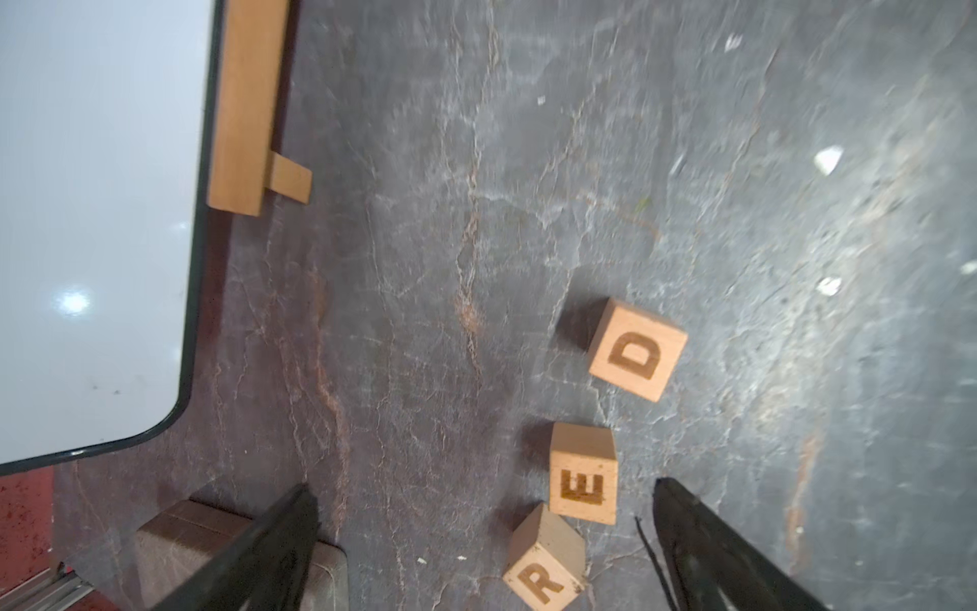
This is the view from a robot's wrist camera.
Question: Determine the axial distance between the fingertips and the whiteboard at pixel [103, 64]. A rough figure will do.
Answer: 9 cm

Question: Looking down from my wrist, is the light-wood letter block at pixel [636, 346] off to my left?
Answer: no

Question: How much do the fingers need to go left or right to get in line with the whiteboard at pixel [103, 64]? A rough figure will do.
Answer: left 15 cm

